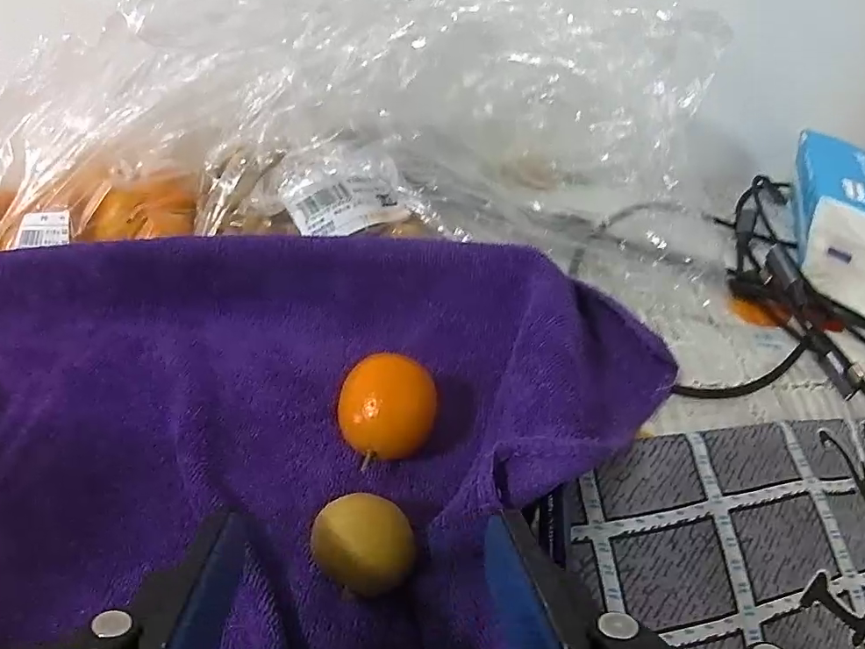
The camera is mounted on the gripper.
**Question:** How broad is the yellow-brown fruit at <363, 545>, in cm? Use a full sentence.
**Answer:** The width of the yellow-brown fruit at <363, 545> is 3 centimetres.

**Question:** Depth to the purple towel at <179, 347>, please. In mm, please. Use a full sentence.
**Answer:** The purple towel at <179, 347> has a depth from the camera of 216 millimetres.

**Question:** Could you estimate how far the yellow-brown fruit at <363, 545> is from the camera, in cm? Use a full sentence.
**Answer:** The camera sees the yellow-brown fruit at <363, 545> at a depth of 13 centimetres.

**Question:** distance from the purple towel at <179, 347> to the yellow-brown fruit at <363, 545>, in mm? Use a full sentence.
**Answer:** The estimated distance from the yellow-brown fruit at <363, 545> to the purple towel at <179, 347> is 127 millimetres.

